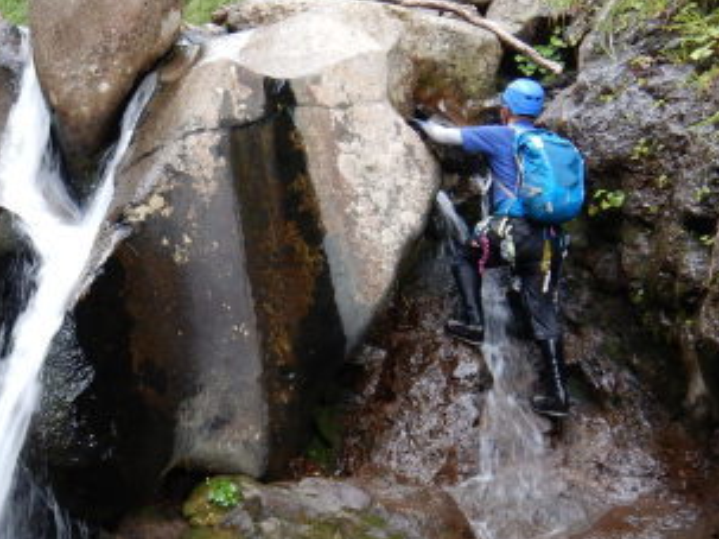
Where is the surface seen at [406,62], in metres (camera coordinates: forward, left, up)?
(5.87, -0.29, 1.41)

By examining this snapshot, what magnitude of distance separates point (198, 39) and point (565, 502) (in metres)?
3.94

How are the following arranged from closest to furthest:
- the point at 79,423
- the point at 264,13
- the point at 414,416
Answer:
the point at 79,423, the point at 414,416, the point at 264,13

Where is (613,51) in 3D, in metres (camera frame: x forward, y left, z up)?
(5.63, -1.55, 1.38)

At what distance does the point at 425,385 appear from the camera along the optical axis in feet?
17.5

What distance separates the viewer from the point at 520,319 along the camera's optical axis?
5496mm

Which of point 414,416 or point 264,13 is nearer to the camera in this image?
point 414,416

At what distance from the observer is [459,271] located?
216 inches

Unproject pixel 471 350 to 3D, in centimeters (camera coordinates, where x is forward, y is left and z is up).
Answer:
(543, -66, -51)

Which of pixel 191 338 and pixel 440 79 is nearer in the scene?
pixel 191 338

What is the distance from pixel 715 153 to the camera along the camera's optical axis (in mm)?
4775

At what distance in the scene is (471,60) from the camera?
617cm

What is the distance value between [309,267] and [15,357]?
1.83m

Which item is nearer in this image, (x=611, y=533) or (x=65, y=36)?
(x=611, y=533)

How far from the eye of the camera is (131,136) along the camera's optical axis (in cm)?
539

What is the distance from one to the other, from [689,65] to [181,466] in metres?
3.74

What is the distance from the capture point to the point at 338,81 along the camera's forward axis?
5408 mm

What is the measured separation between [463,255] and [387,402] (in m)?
1.04

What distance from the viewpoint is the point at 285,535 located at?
442 cm

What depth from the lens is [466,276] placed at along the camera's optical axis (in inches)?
214

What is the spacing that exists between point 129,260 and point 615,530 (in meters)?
2.94

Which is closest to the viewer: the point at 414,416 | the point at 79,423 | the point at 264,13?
the point at 79,423

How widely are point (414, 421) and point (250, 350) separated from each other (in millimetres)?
1137
